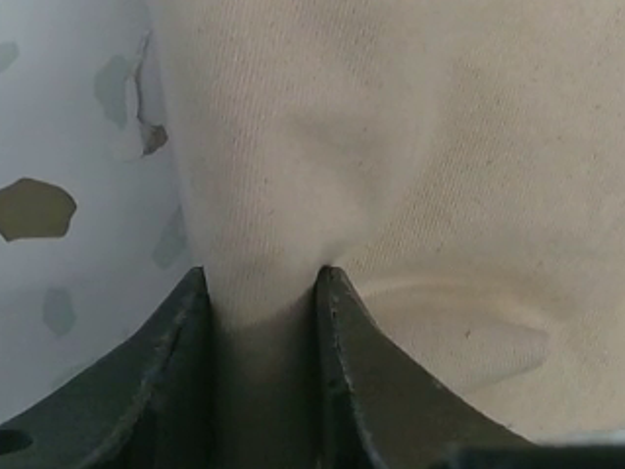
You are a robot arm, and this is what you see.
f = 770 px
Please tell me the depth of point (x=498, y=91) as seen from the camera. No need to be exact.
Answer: I'd estimate 17 centimetres.
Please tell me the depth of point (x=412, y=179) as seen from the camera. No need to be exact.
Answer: I'd estimate 16 centimetres.
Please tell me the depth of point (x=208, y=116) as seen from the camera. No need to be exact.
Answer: I'd estimate 15 centimetres.
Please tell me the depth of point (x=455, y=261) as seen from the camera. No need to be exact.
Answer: I'd estimate 17 centimetres.
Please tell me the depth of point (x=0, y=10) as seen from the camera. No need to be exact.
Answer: I'd estimate 16 centimetres.
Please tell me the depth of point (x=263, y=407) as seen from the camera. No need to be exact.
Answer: I'd estimate 14 centimetres.
